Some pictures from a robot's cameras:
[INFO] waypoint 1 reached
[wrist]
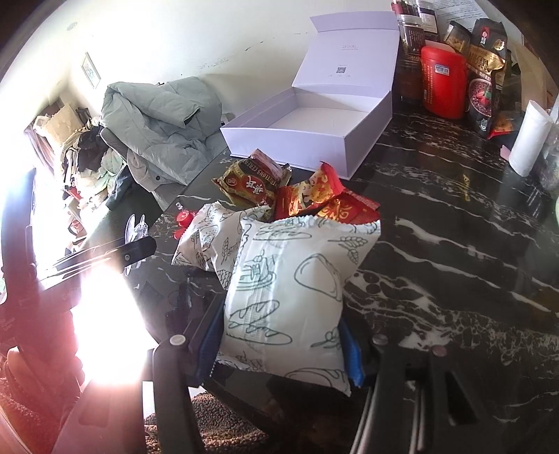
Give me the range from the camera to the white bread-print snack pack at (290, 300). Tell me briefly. Roughly 88 mm from the viewpoint.
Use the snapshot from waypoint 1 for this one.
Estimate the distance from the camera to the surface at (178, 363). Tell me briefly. Looks like 62 mm.
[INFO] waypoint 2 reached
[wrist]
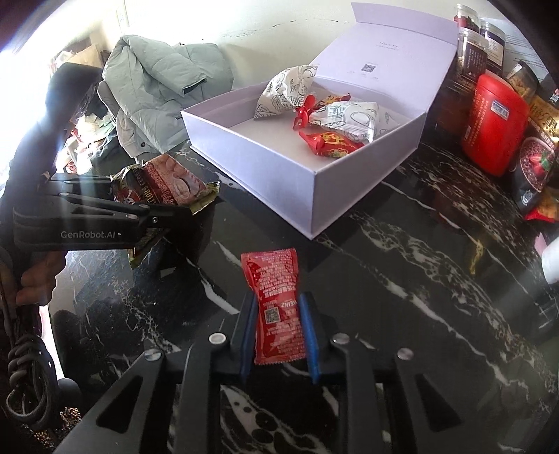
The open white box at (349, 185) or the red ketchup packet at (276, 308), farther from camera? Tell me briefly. That would be the open white box.
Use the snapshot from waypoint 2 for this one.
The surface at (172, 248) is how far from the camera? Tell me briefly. Roughly 167 mm.
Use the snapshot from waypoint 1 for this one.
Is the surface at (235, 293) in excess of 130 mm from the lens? no
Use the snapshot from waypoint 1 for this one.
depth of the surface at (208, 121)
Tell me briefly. Roughly 797 mm from the viewpoint.
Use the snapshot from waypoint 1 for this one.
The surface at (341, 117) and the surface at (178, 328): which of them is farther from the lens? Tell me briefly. The surface at (341, 117) is further.
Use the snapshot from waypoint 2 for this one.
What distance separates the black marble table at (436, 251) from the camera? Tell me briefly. That's 143 mm.
